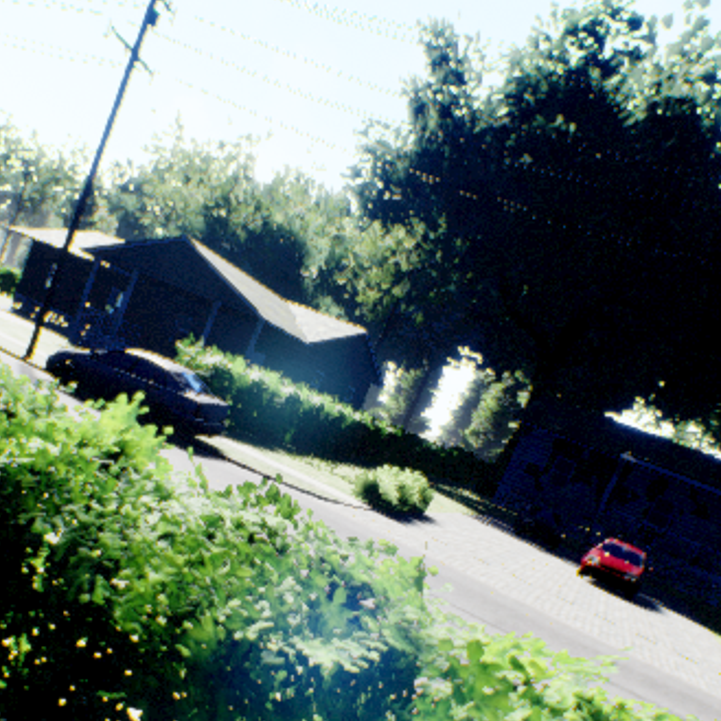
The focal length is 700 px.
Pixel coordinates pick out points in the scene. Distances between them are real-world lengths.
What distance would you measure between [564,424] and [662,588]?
9.98 m

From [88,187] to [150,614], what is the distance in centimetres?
2003

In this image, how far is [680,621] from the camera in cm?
2358

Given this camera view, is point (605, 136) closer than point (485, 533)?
No

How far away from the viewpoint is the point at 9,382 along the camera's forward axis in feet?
11.5

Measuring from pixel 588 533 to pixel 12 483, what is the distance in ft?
101

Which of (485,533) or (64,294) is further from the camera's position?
(64,294)

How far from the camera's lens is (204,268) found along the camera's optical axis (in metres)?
33.2

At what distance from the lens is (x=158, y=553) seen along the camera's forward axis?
7.29ft

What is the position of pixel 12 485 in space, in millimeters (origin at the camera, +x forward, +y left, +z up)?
(2642, 1383, -494)

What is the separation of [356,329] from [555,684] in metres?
38.3

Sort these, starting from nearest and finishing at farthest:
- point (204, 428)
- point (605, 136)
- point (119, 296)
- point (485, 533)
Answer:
point (204, 428)
point (485, 533)
point (605, 136)
point (119, 296)

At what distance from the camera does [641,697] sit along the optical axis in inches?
401

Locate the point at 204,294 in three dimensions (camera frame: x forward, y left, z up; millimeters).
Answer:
(32921, 7264, 2818)

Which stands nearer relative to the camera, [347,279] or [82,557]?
[82,557]

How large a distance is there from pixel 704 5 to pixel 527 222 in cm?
1601

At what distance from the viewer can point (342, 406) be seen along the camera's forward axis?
107 feet

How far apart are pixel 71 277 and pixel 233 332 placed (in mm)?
11963

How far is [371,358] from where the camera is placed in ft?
143

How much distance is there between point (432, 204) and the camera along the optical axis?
5755cm

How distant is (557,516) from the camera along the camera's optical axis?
107ft

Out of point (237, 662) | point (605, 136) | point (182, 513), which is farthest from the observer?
point (605, 136)

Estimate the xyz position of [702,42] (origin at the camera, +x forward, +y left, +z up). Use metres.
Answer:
(48.66, -20.55, 18.66)
